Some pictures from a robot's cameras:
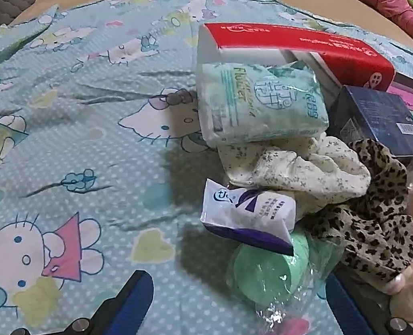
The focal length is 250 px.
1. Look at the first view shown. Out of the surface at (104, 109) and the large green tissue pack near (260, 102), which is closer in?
The large green tissue pack near (260, 102)
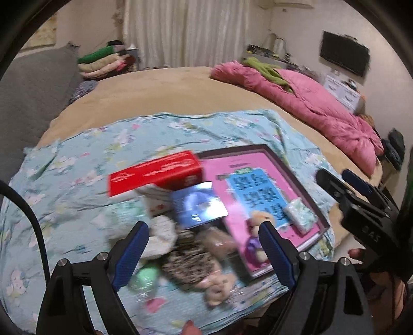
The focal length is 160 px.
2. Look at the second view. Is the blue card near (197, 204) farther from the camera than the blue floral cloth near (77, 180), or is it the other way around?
The blue floral cloth
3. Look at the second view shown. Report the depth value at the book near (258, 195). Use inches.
Around 13.5 inches
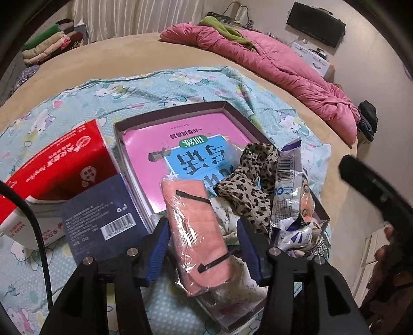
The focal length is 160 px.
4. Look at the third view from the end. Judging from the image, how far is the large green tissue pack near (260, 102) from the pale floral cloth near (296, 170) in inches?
Around 1.7 inches
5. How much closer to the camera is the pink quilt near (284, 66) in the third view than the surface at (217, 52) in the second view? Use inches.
66.2 inches
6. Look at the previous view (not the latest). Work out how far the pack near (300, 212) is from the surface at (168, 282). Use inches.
Around 11.5 inches
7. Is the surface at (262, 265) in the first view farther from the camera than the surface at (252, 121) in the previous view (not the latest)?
No
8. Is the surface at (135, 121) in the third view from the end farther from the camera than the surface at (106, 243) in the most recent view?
Yes
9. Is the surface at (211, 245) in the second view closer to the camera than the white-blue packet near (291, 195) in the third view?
No
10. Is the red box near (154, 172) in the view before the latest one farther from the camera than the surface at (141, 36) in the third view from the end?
No
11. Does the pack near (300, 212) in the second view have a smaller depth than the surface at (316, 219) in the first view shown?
No
